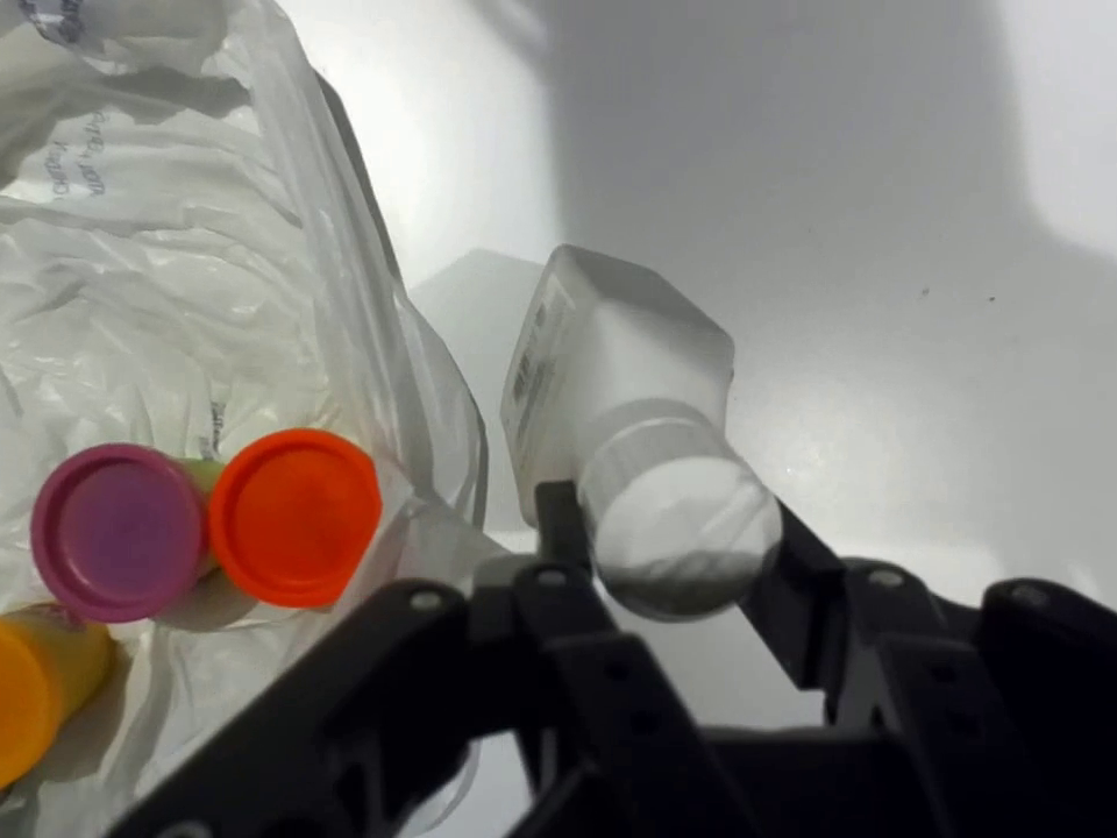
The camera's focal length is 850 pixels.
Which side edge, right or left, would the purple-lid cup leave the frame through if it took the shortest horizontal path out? Left
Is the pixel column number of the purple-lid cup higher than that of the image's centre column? No
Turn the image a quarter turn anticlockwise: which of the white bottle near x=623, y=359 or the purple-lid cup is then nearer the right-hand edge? The purple-lid cup
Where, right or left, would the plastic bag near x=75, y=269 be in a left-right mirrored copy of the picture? Right
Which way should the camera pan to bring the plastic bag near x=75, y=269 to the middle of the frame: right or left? Left
